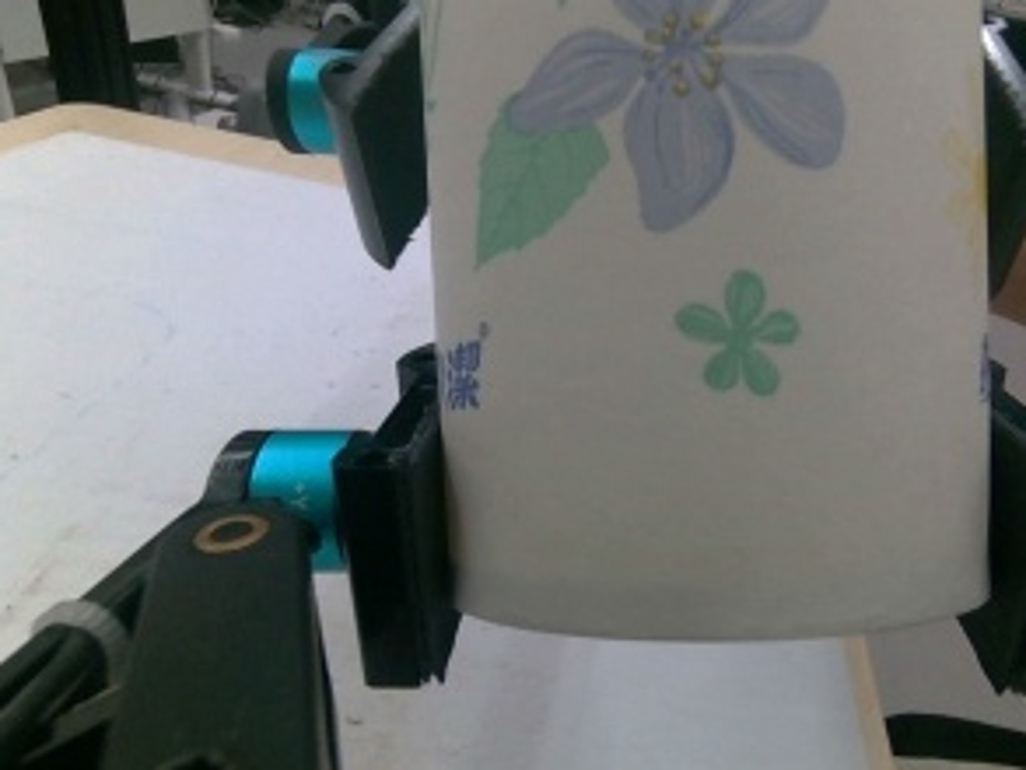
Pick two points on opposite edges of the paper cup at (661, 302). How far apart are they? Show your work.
Real span ≈ 4.9 cm
Opposite edges: (435, 302), (985, 302)
Apparent span = 985 − 435 = 550 px
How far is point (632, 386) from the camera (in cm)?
5.7
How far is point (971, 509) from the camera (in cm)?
6.5
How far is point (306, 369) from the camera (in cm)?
34.6
